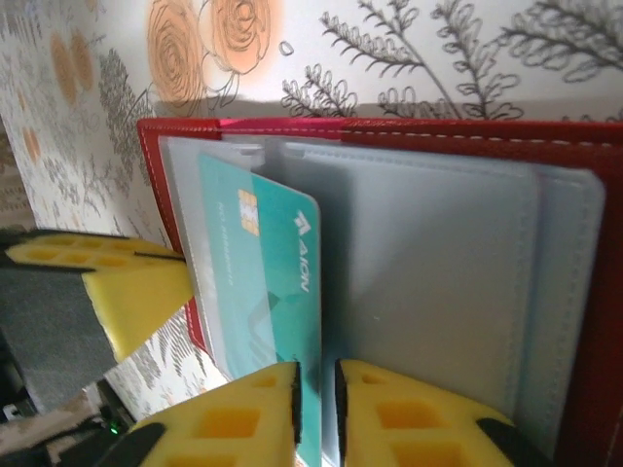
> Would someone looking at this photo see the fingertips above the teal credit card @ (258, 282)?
no
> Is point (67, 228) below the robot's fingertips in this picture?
no
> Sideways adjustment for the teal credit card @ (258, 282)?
0.7 in left
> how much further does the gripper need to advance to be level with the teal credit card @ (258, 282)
approx. 1.0 in
